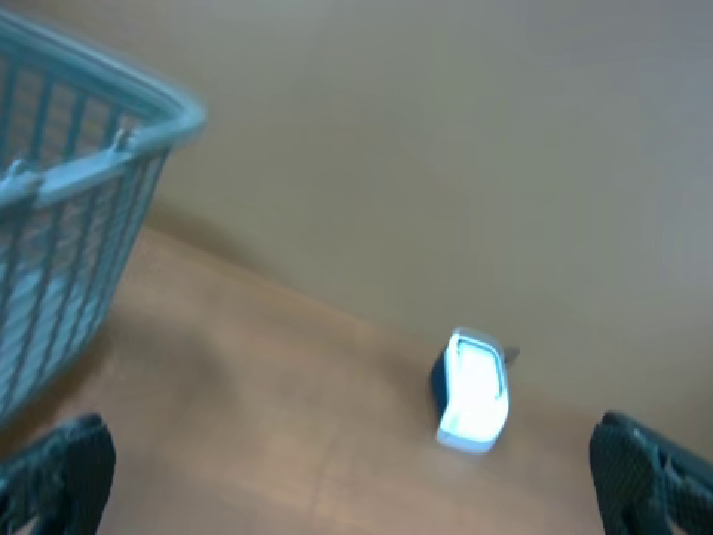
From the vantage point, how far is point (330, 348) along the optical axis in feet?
2.292

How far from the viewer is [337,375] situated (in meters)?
0.656

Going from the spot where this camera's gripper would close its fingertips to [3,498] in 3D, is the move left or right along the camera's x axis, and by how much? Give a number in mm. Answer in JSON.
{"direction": "left", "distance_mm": 48}

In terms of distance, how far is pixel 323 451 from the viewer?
536mm

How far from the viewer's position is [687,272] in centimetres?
72.1

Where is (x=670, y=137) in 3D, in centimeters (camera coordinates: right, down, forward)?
(41.7, -17.3, 63.6)

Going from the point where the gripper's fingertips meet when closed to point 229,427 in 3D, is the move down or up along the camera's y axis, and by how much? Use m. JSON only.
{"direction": "down", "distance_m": 0.135}

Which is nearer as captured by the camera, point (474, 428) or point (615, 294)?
point (474, 428)

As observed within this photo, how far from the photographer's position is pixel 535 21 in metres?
0.590

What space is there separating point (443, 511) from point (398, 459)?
0.074 metres

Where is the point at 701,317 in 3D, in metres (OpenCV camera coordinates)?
(0.543, 0.078, 0.753)

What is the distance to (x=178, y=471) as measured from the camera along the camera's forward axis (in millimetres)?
443

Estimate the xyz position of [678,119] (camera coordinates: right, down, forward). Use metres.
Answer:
(0.420, -0.193, 0.625)

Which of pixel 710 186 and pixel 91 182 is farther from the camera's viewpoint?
pixel 710 186

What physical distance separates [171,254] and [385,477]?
0.447m

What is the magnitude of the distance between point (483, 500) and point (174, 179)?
0.619m

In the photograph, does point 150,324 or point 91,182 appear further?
point 150,324

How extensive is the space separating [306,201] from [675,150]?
1.686ft

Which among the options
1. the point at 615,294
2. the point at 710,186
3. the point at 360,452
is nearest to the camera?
the point at 360,452

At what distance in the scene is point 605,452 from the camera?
0.296 feet

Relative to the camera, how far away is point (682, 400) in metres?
0.829

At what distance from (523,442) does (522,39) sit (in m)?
0.552

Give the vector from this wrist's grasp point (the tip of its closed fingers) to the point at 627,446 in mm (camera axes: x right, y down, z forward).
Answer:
(48, -3, -12)

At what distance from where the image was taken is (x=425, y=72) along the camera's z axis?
0.630 m

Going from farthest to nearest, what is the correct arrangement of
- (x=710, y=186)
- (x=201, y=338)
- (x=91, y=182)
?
(x=710, y=186), (x=201, y=338), (x=91, y=182)

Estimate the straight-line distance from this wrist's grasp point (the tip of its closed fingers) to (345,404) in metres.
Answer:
0.537

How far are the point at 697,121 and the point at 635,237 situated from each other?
0.171 meters
